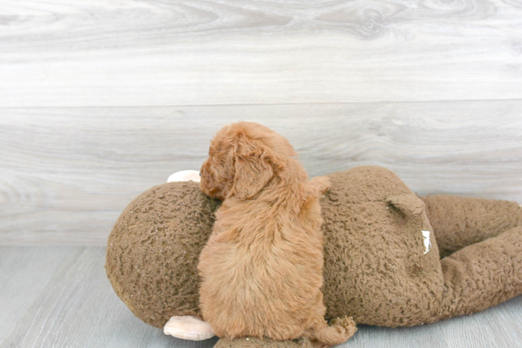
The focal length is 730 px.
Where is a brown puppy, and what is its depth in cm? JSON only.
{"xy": [264, 241], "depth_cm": 81.5}
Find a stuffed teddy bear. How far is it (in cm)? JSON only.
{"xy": [358, 261], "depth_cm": 89.2}
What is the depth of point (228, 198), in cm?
84.9
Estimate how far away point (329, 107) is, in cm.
106.9
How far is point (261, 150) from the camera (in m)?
0.82
